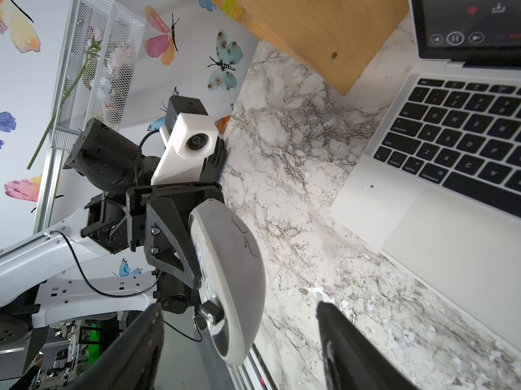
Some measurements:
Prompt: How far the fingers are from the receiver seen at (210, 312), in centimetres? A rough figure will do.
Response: Close to 4 centimetres.

